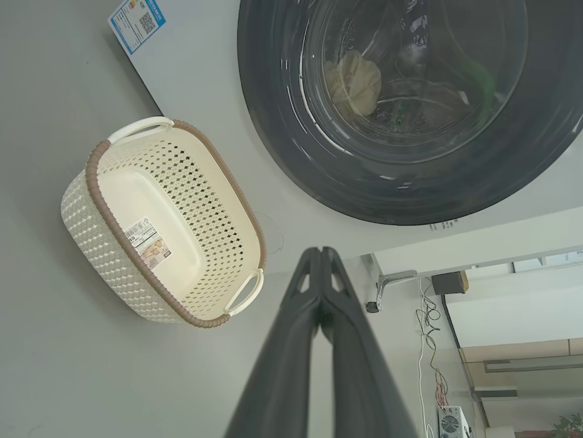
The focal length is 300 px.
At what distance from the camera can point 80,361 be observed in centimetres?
39.0

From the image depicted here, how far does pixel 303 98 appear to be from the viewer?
455 mm

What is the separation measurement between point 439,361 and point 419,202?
2474 millimetres

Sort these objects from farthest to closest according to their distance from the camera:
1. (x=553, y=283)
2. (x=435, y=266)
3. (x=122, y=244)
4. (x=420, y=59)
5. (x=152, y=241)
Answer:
(x=553, y=283) > (x=435, y=266) > (x=152, y=241) > (x=420, y=59) > (x=122, y=244)

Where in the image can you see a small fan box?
[452, 420]

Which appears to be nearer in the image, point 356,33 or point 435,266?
point 356,33

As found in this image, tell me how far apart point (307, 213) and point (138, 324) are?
32.2cm

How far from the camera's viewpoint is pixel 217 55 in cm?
47.6

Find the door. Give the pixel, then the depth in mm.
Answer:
(567, 121), 317 mm

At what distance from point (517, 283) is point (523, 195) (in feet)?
11.074

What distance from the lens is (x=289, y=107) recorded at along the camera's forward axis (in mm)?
452

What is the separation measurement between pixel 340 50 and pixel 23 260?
0.524m

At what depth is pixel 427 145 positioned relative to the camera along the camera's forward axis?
43.3cm

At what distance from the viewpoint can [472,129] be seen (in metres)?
0.395

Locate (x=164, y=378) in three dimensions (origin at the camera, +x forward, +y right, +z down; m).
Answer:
(0.473, -0.193, 0.245)

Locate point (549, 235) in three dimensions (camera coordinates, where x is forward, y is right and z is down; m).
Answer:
(1.016, 0.974, 0.063)

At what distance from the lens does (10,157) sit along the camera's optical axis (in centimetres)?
38.6

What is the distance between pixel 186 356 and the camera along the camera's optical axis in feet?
1.683

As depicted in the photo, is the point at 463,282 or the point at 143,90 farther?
the point at 463,282

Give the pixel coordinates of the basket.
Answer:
(105, 201)
